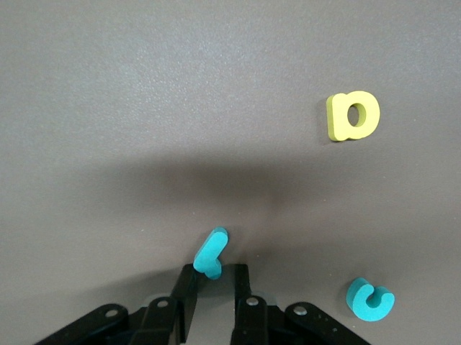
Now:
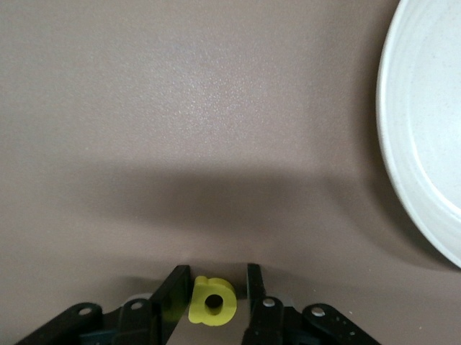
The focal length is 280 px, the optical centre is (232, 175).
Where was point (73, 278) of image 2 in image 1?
[222, 139]
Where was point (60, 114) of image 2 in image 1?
out of view
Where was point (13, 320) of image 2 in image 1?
[181, 202]
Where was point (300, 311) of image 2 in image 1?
on the gripper
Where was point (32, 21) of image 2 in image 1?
out of view
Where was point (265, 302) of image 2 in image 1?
on the gripper
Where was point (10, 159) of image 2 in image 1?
[119, 35]
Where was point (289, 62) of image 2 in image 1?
out of view
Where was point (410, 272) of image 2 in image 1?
out of view
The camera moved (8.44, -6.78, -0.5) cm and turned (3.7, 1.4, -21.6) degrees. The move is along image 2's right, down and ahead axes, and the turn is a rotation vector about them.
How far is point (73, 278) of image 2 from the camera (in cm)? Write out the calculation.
Match in image 1: (222, 139)
Lens distortion: small
Without the rotation = (222, 139) rotated by (-3.7, -1.4, 21.6) degrees = (226, 154)
Parallax in x = 226 - 73 = 153 px
Pixels from centre = 226 - 232 = -6 px
Depth = (focal length * move right - pixels from centre * move ahead) / parallax = (280 * 8.44 - (-6) * (-0.5)) / 153 = (2363.2 - 3) / 153 = 2360.2 / 153 = 15.4 cm
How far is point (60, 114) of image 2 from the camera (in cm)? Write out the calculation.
Match in image 1: out of view, so can't triangulate
Depth by eye ~ 14.2 cm
